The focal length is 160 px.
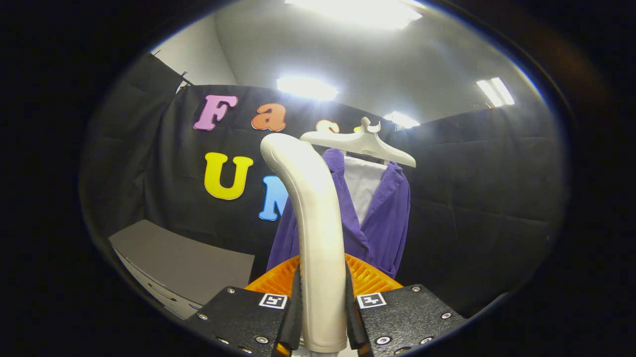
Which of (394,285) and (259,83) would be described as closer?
(394,285)

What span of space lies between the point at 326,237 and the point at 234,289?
0.073m

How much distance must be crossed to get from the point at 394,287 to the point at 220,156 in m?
1.024

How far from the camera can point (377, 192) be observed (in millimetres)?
398

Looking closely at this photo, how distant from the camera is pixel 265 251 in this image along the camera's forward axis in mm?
865

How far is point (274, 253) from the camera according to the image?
377mm

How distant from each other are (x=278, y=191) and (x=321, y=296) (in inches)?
34.19

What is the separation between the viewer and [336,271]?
0.308ft

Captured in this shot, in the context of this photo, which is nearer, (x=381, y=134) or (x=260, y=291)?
(x=260, y=291)

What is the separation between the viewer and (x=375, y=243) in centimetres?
39.2

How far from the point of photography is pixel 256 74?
202.3 cm

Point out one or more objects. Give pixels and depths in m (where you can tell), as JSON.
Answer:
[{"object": "white plastic hanger", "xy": [360, 141]}, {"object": "garment steamer", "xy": [313, 223], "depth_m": 0.112}, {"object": "purple corduroy jacket", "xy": [382, 223], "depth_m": 0.398}]

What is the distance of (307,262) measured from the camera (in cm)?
10.0

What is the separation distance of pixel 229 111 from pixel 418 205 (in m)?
1.365

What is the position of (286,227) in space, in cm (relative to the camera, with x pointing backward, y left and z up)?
(-37.7, 8.9, -12.0)

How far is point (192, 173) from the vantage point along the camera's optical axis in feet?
2.449

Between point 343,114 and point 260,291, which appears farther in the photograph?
point 343,114

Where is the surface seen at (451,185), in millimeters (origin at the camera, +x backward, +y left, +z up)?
(-645, -661, -4)
